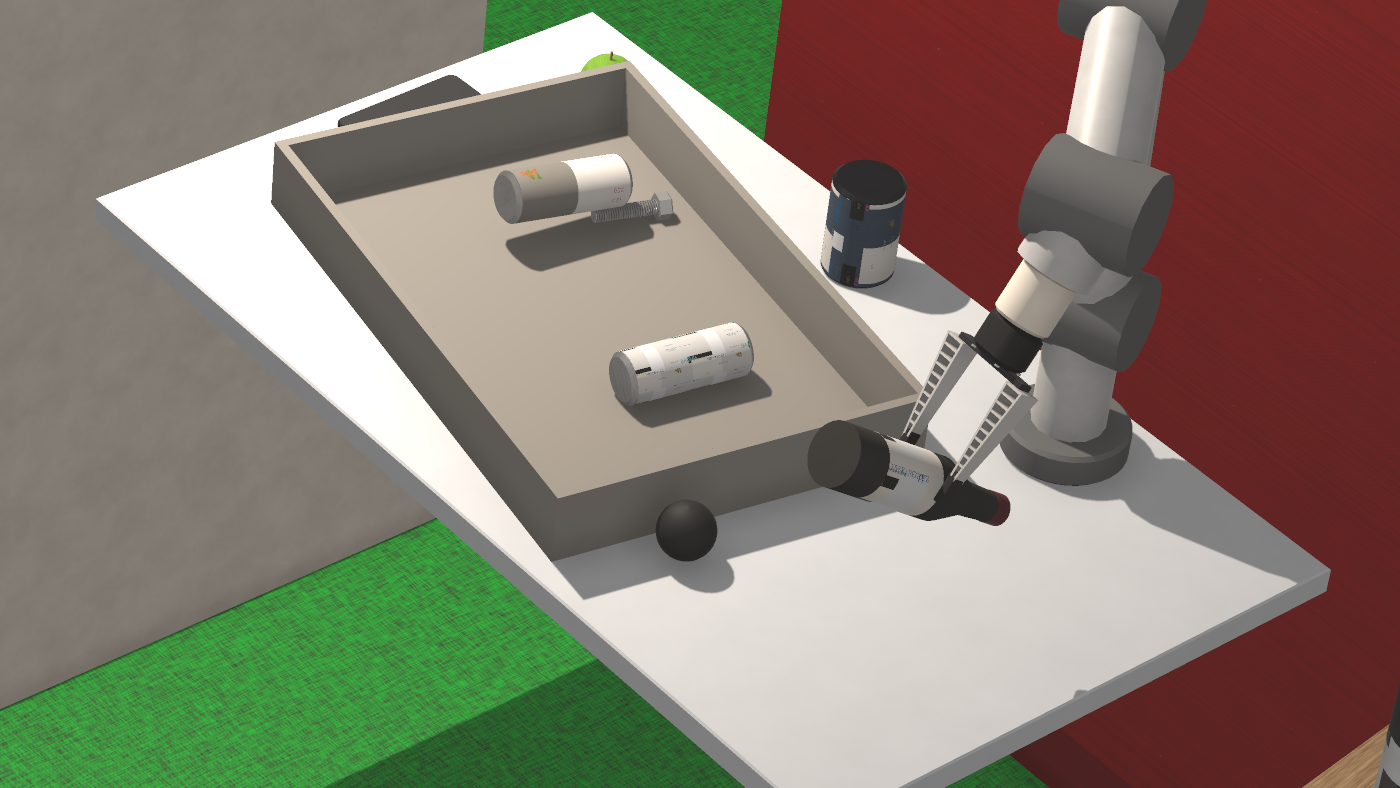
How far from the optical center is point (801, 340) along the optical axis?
4826 millimetres

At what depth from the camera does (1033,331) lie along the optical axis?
4.29m

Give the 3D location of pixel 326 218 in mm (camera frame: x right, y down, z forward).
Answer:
(-363, -170, 4806)

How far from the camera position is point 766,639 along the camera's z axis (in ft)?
14.66

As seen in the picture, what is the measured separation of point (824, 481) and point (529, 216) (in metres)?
0.70

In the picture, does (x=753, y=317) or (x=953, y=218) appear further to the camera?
(x=953, y=218)

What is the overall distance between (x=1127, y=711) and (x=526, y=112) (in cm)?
99.7

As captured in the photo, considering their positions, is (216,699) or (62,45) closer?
(62,45)

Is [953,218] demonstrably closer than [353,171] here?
No

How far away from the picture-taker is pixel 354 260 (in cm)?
476.9

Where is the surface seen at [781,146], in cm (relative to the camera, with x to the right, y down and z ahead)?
(9.2, -27.9, 557.1)

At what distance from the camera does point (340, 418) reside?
184.19 inches

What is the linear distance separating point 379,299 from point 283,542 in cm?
100.8

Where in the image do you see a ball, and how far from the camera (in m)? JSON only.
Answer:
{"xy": [686, 530], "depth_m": 4.508}

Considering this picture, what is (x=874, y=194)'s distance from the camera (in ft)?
15.90

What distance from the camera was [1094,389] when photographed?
15.262 ft

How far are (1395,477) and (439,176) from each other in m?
1.01

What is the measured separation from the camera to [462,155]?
500.0 cm
